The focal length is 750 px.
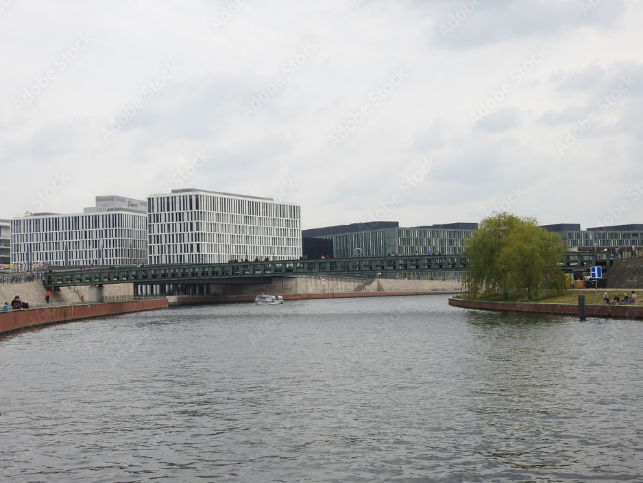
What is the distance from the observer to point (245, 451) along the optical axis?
23.3m

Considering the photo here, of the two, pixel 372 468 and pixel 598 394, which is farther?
pixel 598 394

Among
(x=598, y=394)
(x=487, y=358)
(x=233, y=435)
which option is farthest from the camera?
(x=487, y=358)

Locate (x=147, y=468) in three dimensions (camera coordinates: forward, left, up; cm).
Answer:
(2158, 500, -650)

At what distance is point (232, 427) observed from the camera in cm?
2659

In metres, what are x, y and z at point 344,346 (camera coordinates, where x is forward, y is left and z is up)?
(56.58, -1.72, -7.86)

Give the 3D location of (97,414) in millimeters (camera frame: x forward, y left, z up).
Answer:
(29564, 8791, -6775)

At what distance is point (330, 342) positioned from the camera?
197ft

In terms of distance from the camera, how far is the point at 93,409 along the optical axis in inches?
1199

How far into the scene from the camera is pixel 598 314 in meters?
76.0

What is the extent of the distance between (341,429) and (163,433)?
20.1ft

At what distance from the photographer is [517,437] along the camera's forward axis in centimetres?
2419

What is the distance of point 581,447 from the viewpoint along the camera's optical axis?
22.6 meters

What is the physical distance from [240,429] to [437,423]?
6827 mm

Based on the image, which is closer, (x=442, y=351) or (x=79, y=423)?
(x=79, y=423)

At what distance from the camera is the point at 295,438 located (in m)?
24.8

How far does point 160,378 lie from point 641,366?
24632 millimetres

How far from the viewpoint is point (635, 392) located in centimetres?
3092

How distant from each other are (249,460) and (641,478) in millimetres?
10784

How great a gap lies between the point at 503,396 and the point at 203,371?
17.9m

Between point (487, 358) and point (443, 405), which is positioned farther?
point (487, 358)

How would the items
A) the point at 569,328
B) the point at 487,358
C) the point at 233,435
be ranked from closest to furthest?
the point at 233,435
the point at 487,358
the point at 569,328

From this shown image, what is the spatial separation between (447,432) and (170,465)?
9.09m
